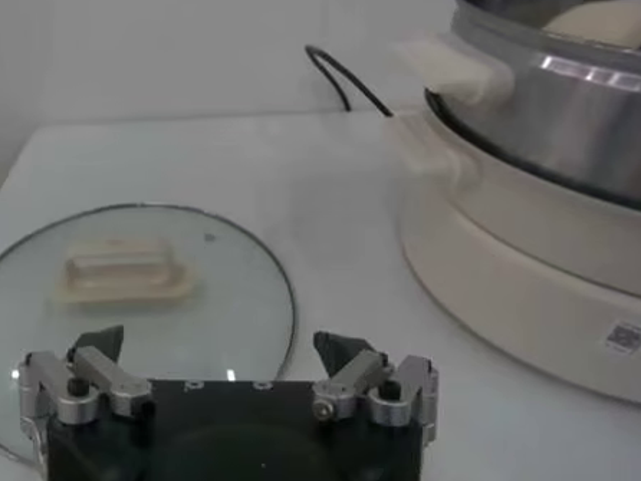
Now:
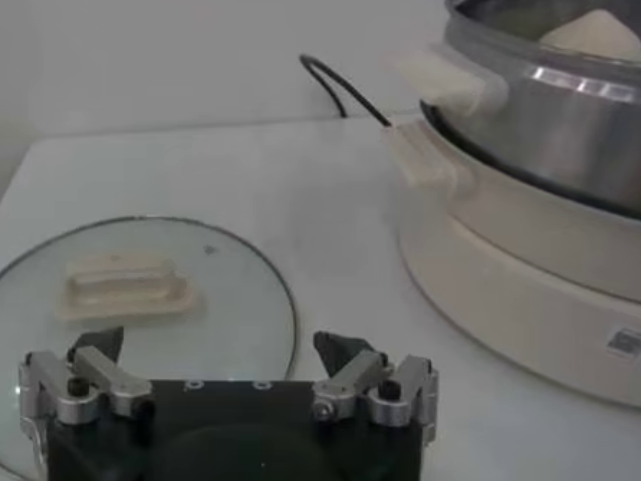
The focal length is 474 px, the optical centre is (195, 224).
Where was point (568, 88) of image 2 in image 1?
[576, 77]
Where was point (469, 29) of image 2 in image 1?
[476, 18]
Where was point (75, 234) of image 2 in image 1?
[75, 220]
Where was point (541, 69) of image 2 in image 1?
[549, 58]
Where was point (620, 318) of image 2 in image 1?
[619, 312]
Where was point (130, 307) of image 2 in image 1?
[128, 292]
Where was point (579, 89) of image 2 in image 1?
[588, 79]
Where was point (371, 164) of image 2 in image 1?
[374, 157]
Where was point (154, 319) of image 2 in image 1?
[152, 305]
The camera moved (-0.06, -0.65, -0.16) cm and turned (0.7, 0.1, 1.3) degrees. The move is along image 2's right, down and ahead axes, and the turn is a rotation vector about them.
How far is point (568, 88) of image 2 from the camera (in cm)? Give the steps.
In image 1: (576, 77)
Lens distortion: small
With the camera's turn undone = (576, 77) rotated by (-0.7, -0.1, -1.3) degrees = (570, 75)
Parallax in y = 75 - 88 = -13 px
Pixels from centre = 75 - 224 = -149 px
Depth = (focal length × move down - pixels from centre × move ahead) / parallax = (474 × (-0.65) - (-149) × (-0.16)) / (-13) = (-308.1 - 23.84) / (-13) = -331.94 / (-13) = 25.5 cm
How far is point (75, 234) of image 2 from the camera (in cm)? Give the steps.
In image 1: (75, 220)
Lens distortion: small
With the camera's turn undone = (75, 220) rotated by (-0.7, -0.1, -1.3) degrees = (74, 229)
Parallax in y = 229 - 234 = -5 px, too small to triangulate
Depth by eye ≈ 49.3 cm
